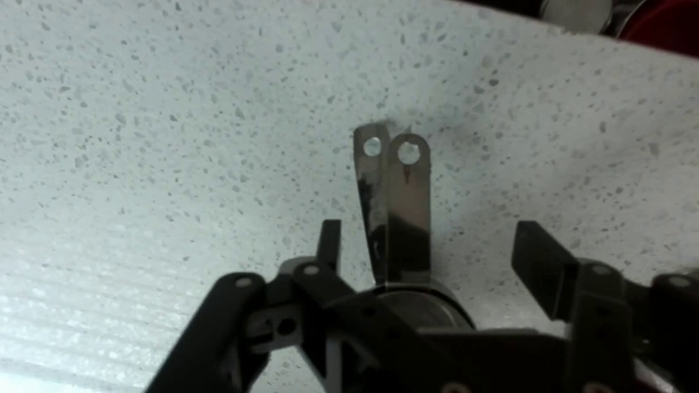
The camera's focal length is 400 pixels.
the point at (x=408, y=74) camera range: 6.5 in
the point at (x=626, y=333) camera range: 3.4 in
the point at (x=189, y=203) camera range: 7.8 in
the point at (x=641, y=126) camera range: 6.6 in
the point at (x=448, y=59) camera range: 6.4 in
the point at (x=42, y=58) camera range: 7.0 in
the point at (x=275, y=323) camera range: 4.5 in
